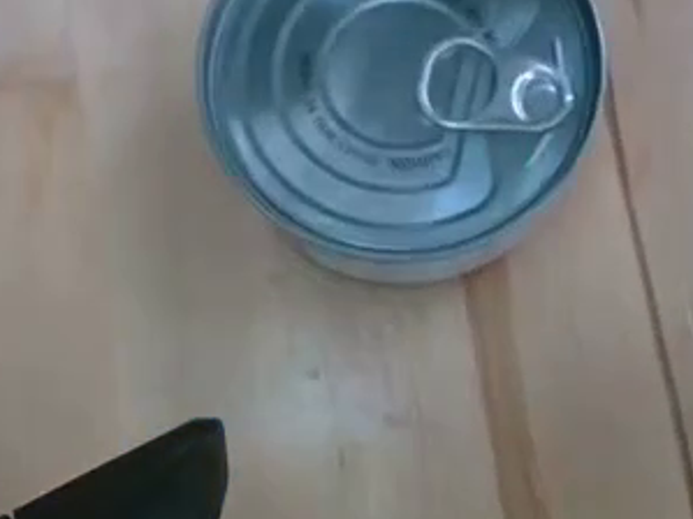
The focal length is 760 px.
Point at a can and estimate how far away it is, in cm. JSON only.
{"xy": [402, 91], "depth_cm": 16.3}
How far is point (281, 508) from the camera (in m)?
0.179
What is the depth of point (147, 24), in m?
0.194
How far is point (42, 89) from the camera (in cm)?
19.2
